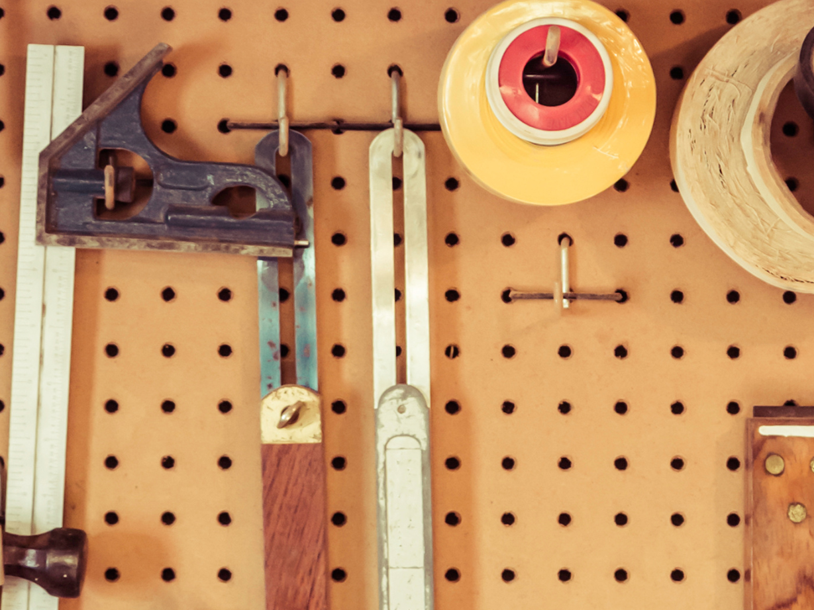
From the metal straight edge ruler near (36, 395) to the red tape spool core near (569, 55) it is 287 mm.
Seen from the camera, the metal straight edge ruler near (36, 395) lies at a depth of 774 mm.
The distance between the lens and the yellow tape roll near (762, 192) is 740 mm.
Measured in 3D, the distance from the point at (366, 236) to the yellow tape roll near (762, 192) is 185 mm.
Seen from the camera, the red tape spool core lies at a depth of 741 mm.
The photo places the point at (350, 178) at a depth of 786 mm.
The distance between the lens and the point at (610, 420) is 794 mm.
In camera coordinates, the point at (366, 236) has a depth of 786 mm.
